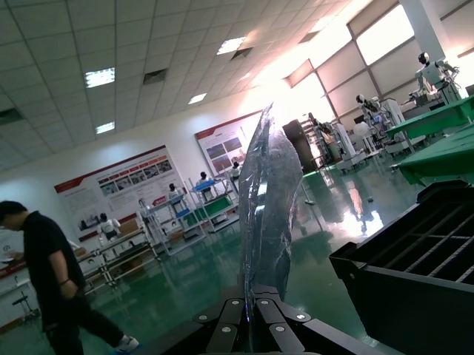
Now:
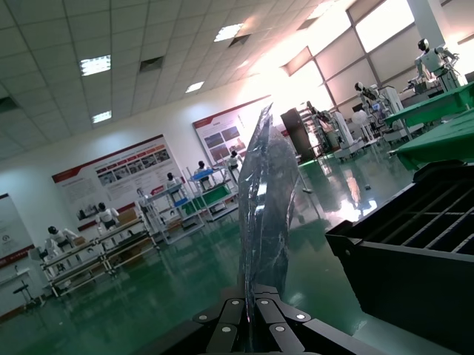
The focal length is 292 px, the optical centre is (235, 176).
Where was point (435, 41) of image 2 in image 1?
[435, 55]
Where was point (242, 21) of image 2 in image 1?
[244, 35]
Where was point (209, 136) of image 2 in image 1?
[212, 147]
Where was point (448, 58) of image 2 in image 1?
[448, 71]
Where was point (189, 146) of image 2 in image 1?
[192, 156]
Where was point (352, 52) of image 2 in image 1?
[353, 65]
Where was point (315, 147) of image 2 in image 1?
[317, 158]
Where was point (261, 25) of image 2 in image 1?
[263, 38]
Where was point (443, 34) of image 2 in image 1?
[443, 48]
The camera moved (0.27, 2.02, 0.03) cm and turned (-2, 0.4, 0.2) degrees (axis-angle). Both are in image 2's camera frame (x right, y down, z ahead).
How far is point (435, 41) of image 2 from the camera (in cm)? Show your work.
Same point in image 1: (435, 55)
Lens distortion: small
With the camera's turn undone = (435, 55) rotated by (2, -0.4, -0.2) degrees = (435, 43)
Disparity in y = 43 - 41 = 2 px, too small to triangulate
Depth ~ 587.1 cm
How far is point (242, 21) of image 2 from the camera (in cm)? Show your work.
Same point in image 1: (244, 35)
Lens distortion: small
With the camera's turn undone = (244, 35) rotated by (2, -0.4, -0.2) degrees = (242, 22)
Disparity in y = 22 - 21 = 1 px, too small to triangulate
Depth ~ 586.8 cm
